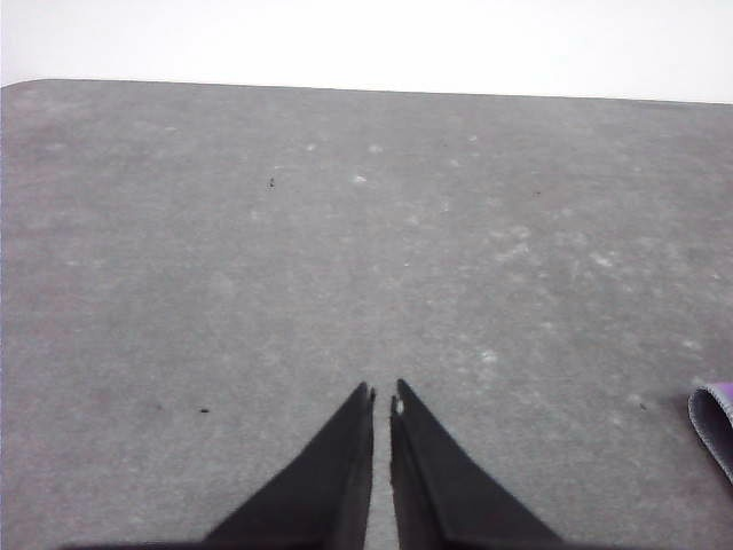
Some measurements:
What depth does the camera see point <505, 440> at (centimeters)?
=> 25.0 centimeters
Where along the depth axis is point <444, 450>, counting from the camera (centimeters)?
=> 9.3 centimeters
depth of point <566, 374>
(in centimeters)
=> 29.0 centimeters
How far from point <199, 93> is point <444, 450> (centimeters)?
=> 65.8 centimeters
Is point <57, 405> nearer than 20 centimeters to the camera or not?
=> No
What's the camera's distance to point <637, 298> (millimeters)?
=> 352 millimeters
